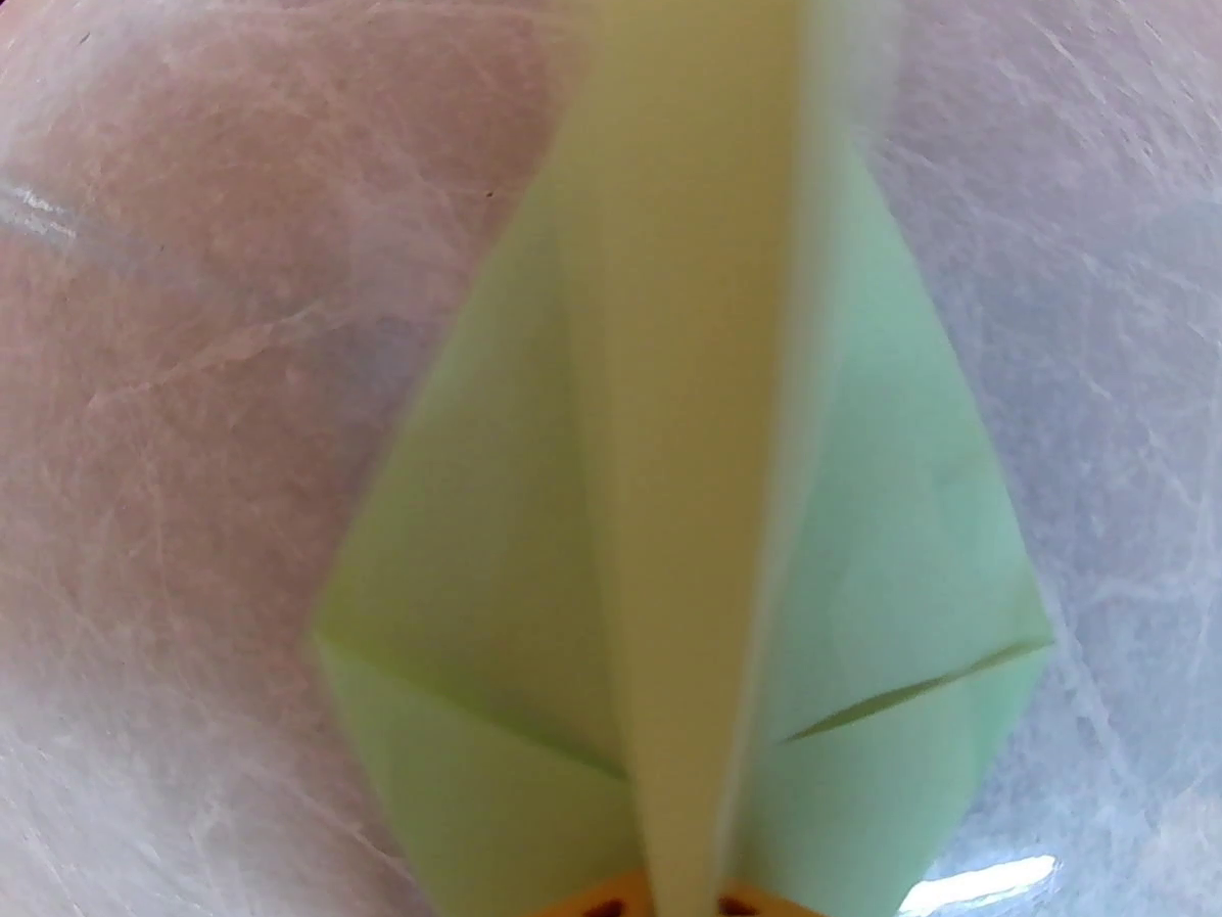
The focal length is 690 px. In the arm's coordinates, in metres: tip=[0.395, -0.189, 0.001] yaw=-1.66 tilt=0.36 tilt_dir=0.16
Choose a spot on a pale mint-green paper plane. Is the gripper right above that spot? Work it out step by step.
Pale mint-green paper plane: pixel (870, 506)
Going straight down, the gripper lands at: (617, 836)
Gap right in the picture: about 0.036 m
Gap up in the picture: about 0.050 m
Picture right, in the arm's axes = (cos(yaw), sin(yaw)) = (cos(-1.66), sin(-1.66)) = (-0.089, -0.996)
Picture up, in the arm's axes = (-sin(yaw), cos(yaw)) = (0.996, -0.089)
Move = gap right * picture right + gap up * picture up = 0.036 * (-0.089, -0.996) + 0.050 * (0.996, -0.089) = (0.047, -0.040) m
New position = tip + move = (0.395, -0.189) + (0.047, -0.040) = (0.442, -0.229) m
Distance to move = sqrt(0.047^2 + (-0.040)^2) = 0.062 m
Lined up (within 0.02 m)? 0.062 >= 0.02, so no
